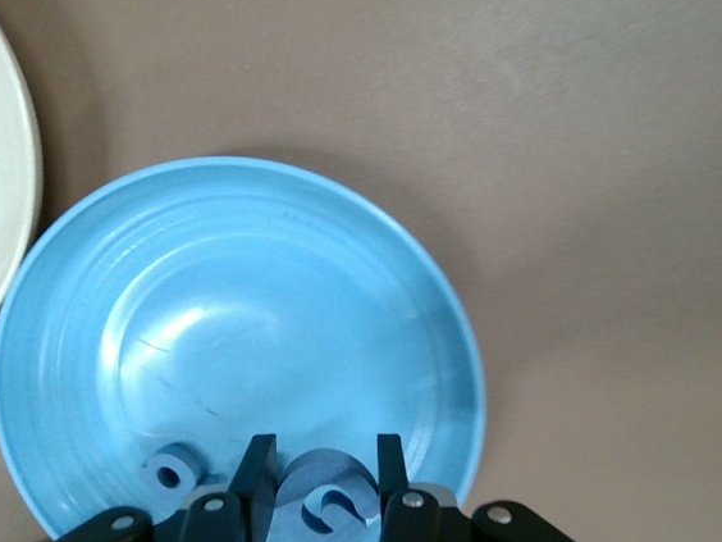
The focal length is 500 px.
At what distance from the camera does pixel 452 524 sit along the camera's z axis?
4.42 inches

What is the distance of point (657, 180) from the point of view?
0.202 metres

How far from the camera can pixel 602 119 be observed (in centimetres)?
19.9

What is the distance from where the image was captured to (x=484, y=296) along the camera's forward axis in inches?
8.33

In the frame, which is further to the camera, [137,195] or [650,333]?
[650,333]

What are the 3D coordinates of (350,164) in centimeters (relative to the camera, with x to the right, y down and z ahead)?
(-0.5, -4.4, 20.5)

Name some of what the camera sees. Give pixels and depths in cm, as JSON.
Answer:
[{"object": "held blue letter", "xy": [330, 501], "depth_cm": 14.6}]

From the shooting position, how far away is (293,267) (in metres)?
0.208

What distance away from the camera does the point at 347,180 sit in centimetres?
20.6

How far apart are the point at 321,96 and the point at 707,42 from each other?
0.498 feet

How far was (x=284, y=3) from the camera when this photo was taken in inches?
7.76

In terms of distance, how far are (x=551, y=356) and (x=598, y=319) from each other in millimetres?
25

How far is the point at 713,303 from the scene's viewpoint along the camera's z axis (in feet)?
0.684

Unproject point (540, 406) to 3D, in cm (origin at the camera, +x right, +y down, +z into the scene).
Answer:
(8.0, 6.0, 21.8)

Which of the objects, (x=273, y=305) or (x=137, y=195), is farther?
(x=273, y=305)

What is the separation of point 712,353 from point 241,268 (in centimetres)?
20.5

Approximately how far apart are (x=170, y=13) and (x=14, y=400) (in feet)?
0.561
